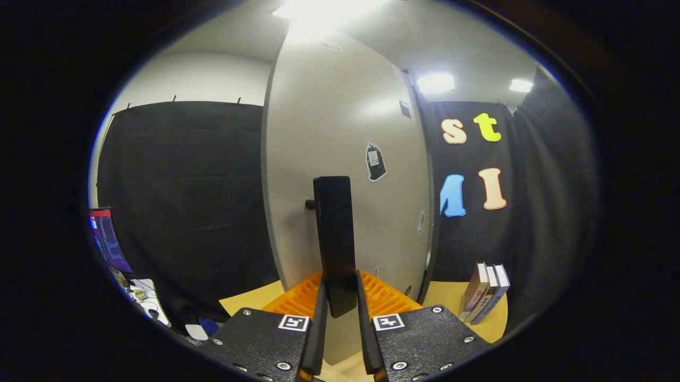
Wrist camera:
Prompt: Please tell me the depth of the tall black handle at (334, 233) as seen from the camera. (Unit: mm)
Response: 121

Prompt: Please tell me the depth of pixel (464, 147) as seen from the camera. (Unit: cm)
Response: 87.9

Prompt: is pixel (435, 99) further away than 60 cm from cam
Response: Yes.

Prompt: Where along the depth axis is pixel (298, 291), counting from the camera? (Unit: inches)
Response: 4.2

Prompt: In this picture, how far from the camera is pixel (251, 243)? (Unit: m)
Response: 1.043

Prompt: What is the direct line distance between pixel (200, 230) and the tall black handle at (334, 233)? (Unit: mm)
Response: 1140

